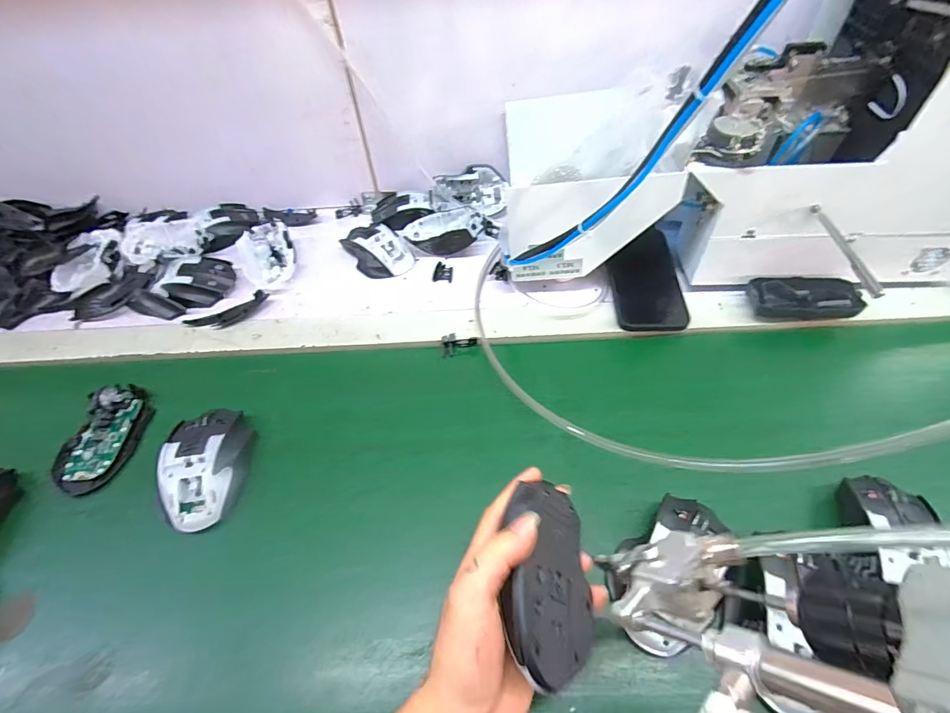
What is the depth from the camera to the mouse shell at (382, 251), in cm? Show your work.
Edge pixels: (361, 226), (395, 276)
Real size across the line of sight ~ 8.4 cm
Size in the image = sqrt((395 - 361)**2 + (276 - 226)**2) = 60 px
Focal length ~ 440 px
Distance from the camera = focal length * real size / size in the image = 440 * 8.4 / 60 = 61.6 cm
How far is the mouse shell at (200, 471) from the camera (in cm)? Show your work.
Edge pixels: (204, 413), (204, 530)
Real size across the line of sight ~ 11.1 cm
Size in the image = 530 - 413 = 117 px
Distance from the camera = focal length * real size / size in the image = 440 * 11.1 / 117 = 41.7 cm
